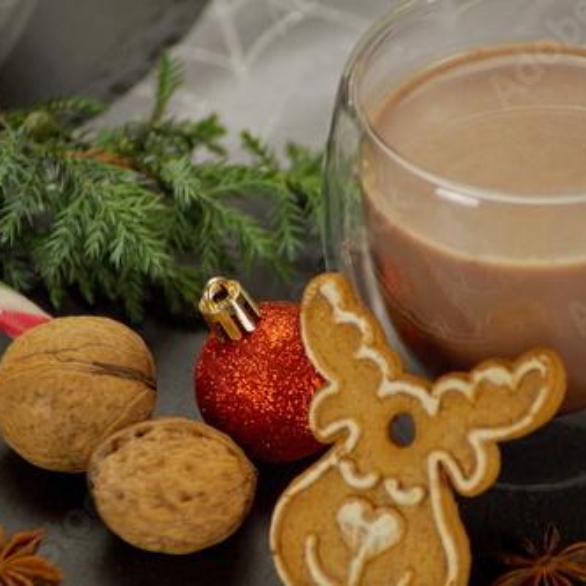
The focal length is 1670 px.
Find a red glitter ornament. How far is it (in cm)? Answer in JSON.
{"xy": [256, 373], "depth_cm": 35.9}
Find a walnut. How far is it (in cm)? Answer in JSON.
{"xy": [171, 484], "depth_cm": 33.7}
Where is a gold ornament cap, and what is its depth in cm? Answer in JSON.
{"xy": [229, 308], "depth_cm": 35.9}
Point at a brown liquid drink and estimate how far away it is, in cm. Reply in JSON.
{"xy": [534, 212], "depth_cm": 32.2}
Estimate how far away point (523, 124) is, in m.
0.35
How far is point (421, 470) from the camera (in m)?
0.33
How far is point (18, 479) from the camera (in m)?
0.37
